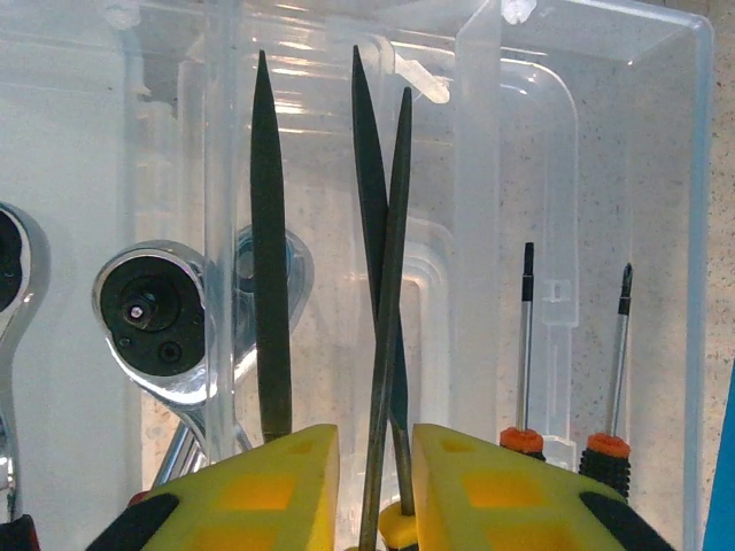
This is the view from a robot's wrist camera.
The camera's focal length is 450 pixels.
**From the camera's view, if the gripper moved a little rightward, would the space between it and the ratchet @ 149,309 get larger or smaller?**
larger

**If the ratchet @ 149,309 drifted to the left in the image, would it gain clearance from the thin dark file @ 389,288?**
yes

